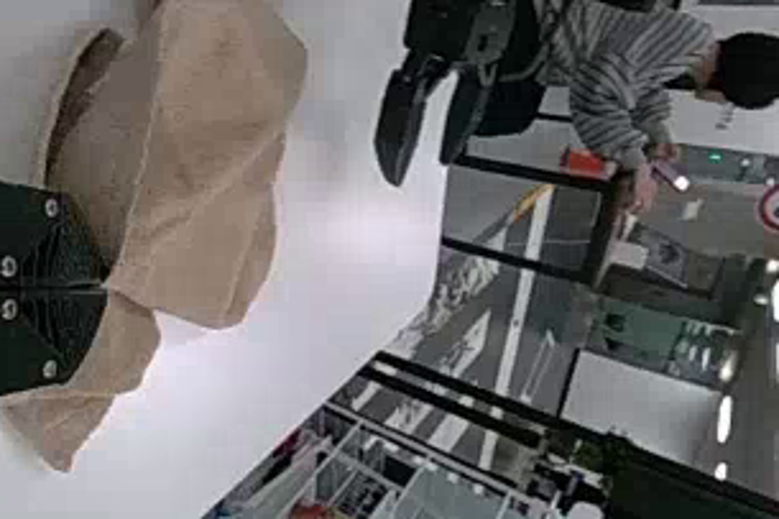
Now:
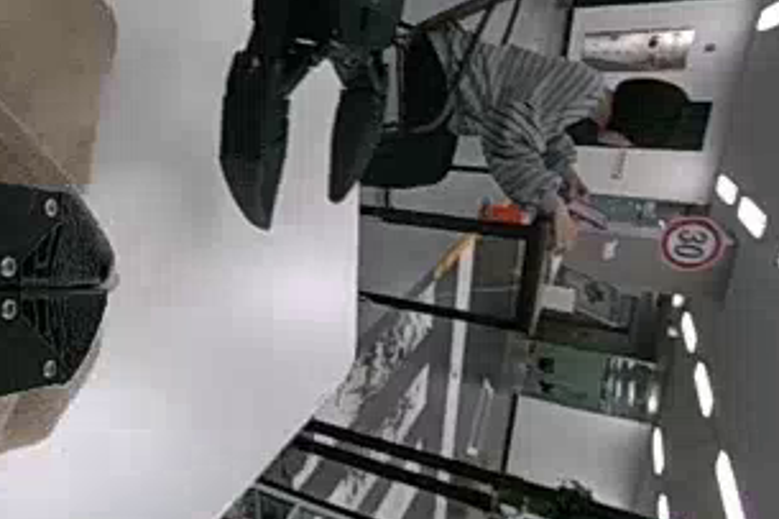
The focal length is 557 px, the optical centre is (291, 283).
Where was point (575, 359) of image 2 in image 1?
[647, 319]
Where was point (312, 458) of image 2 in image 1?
[372, 386]
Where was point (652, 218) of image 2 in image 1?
[759, 175]
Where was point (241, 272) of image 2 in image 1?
[357, 217]
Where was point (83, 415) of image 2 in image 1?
[255, 311]
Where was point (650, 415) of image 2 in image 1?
[721, 383]
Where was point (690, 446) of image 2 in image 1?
[760, 417]
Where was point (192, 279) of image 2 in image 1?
[326, 222]
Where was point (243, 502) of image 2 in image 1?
[310, 418]
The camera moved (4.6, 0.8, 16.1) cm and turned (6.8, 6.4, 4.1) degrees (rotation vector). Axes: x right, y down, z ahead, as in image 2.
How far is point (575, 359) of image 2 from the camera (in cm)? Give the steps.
Match in image 1: (647, 319)
Lens distortion: small
Corrected for the turn = (647, 319) rotated by (-6.8, -6.4, -4.1) degrees = (572, 360)
Shift in x = 572 - 575 = -3 px, too small to triangulate
Depth by eye: about 859.1 cm
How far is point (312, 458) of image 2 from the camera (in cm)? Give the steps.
Match in image 1: (372, 386)
Lens distortion: small
Corrected for the turn = (372, 386) rotated by (-6.8, -6.4, -4.1) degrees = (320, 451)
Shift in x = 320 - 312 = 8 px, too small to triangulate
Depth by eye: about 278.3 cm
